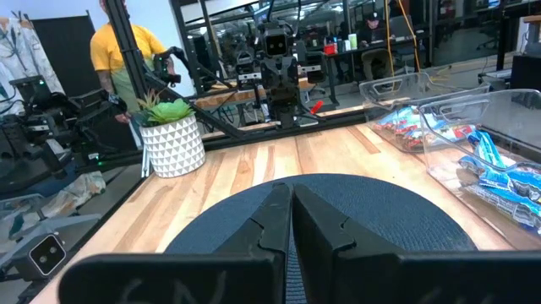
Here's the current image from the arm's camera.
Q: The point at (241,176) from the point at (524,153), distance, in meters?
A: About 0.491 m.
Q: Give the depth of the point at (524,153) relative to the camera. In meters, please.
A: Around 0.436 m.
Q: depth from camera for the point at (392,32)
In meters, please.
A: Depth: 4.371 m.
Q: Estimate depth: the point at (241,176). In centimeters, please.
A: Roughly 57.7 cm from the viewpoint.
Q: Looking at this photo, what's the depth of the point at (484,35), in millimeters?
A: It's about 4685 mm away.
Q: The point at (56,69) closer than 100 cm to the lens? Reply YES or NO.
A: NO
